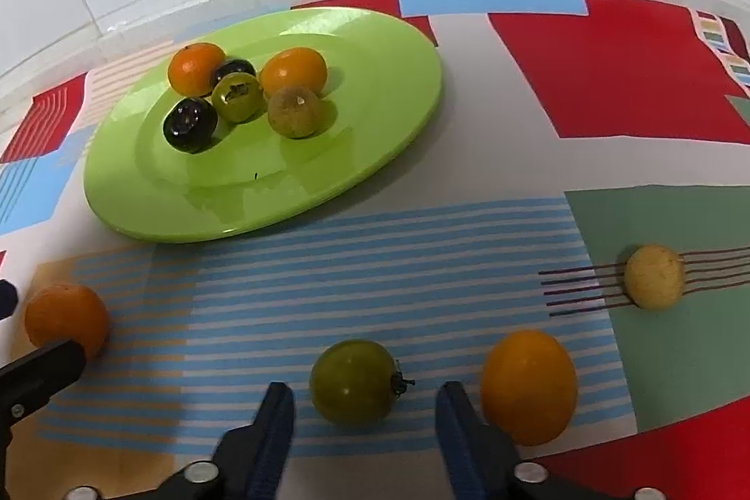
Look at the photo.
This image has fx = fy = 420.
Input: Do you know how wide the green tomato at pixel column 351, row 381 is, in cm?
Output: 2.9 centimeters
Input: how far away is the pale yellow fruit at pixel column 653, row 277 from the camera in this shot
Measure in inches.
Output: 4.9 inches
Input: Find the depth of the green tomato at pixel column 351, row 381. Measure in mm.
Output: 119 millimeters
